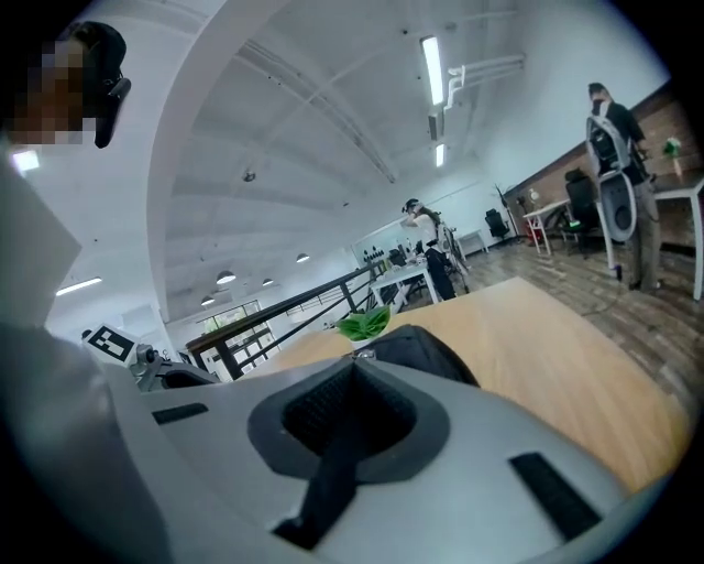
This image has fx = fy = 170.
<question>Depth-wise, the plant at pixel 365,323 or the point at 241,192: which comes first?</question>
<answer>In the depth comparison of the plant at pixel 365,323 and the point at 241,192, the closer one is the plant at pixel 365,323.</answer>
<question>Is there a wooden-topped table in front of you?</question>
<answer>Yes, there is a table with a light wooden top in front of you.</answer>
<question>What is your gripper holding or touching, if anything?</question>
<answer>I can't see my gripper clearly holding anything in this view.</answer>
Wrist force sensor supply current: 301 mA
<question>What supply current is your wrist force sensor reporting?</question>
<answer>The wrist force sensor's supply current is 301 mA.</answer>
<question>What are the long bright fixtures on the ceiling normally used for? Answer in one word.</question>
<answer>Lighting</answer>
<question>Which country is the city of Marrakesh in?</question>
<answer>Morocco</answer>
